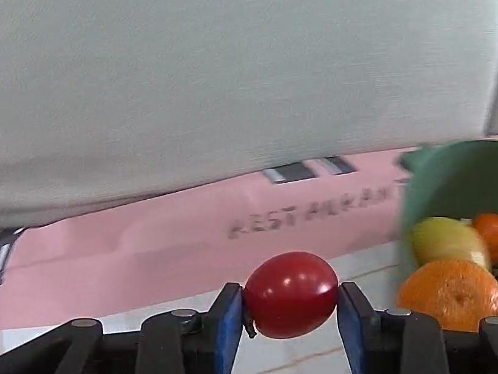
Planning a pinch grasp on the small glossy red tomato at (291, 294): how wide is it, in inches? 1.2 inches.
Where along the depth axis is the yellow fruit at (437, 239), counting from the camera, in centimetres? 29.7 centimetres.
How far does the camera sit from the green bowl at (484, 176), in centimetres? 35.7 centimetres.
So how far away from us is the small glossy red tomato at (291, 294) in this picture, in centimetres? 13.9 centimetres.
